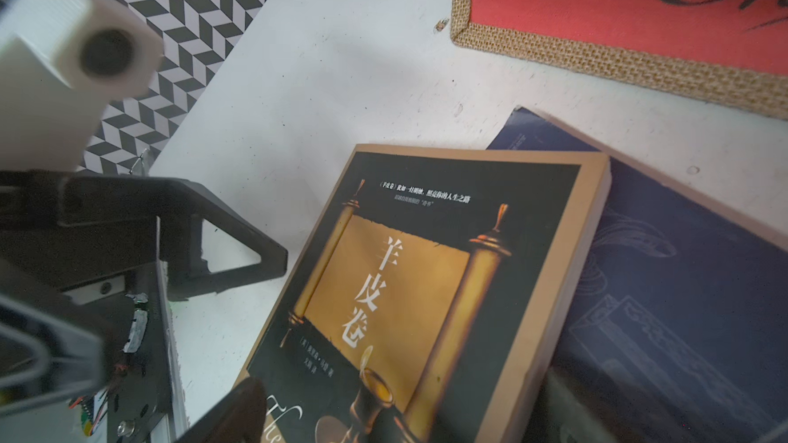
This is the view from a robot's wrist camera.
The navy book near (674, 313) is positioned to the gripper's right.
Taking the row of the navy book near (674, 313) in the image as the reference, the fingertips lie below it.
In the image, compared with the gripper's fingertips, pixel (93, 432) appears lower.
